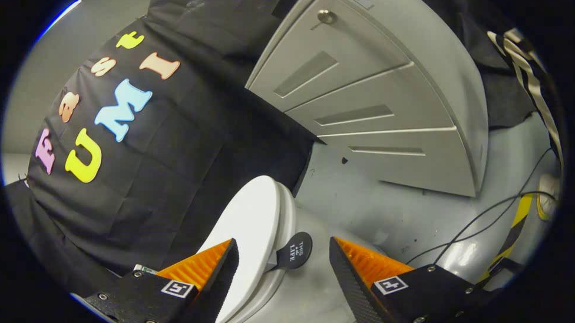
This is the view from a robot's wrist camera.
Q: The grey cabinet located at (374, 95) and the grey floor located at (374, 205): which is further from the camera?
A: the grey floor
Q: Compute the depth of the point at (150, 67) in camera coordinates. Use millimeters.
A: 856 mm
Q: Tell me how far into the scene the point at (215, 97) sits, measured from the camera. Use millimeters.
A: 1042 mm
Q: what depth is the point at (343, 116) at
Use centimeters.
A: 35.1 cm
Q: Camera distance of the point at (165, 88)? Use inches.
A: 35.7 in
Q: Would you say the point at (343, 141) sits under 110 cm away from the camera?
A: yep
